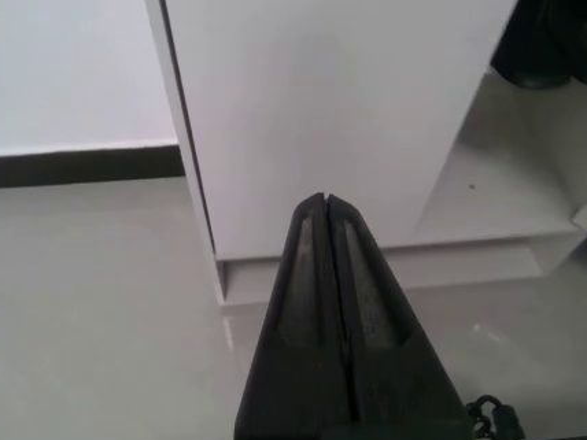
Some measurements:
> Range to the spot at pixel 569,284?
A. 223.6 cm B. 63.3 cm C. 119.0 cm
B
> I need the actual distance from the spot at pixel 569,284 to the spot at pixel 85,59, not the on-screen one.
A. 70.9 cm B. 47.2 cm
A
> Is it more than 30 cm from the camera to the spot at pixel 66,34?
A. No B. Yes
B
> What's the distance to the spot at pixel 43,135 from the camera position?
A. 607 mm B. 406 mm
A
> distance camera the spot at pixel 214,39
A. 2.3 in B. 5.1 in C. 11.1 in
C
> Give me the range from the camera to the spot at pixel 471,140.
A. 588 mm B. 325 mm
A
